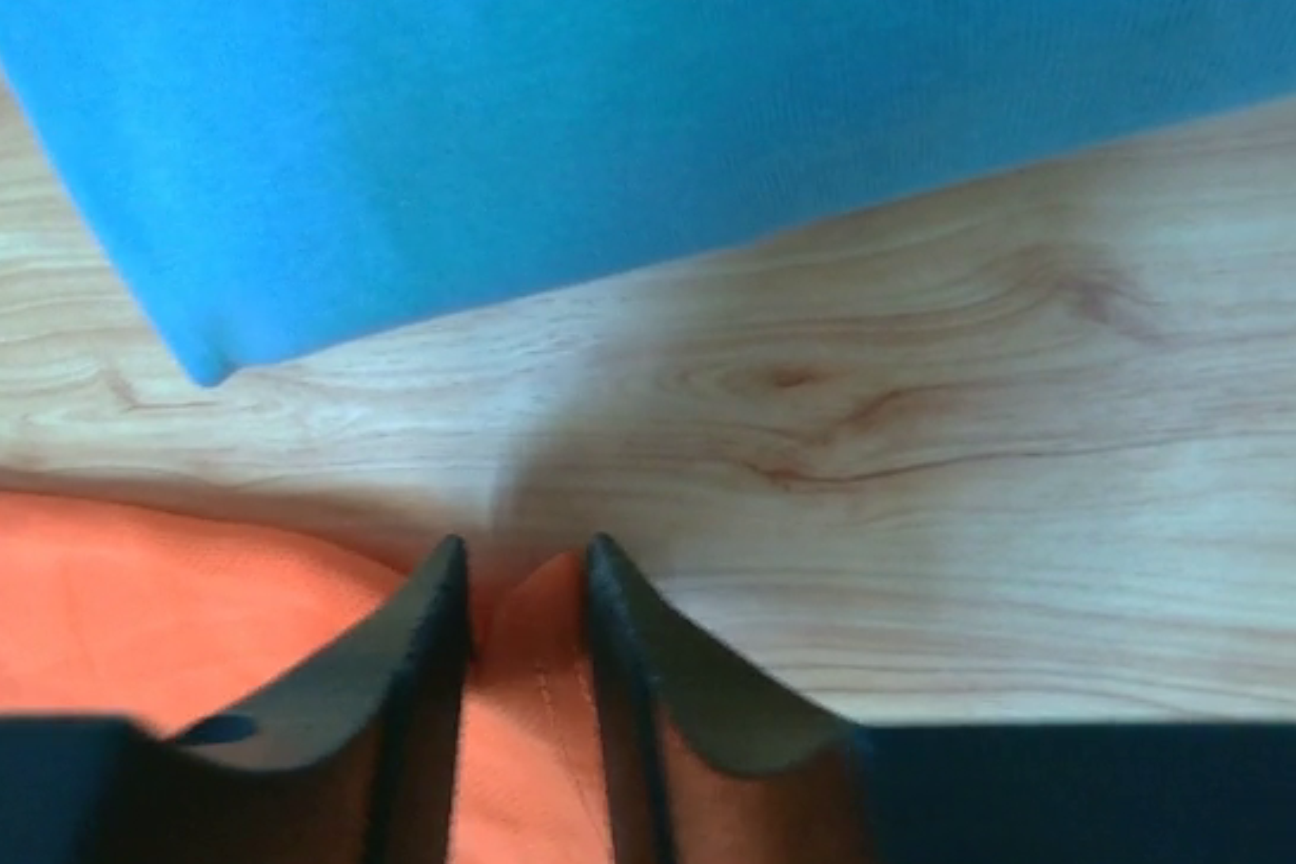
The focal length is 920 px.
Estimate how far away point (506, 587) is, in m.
0.16
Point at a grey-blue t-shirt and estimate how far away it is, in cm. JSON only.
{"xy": [618, 84], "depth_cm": 8.9}
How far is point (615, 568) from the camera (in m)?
0.13
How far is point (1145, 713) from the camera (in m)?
0.13
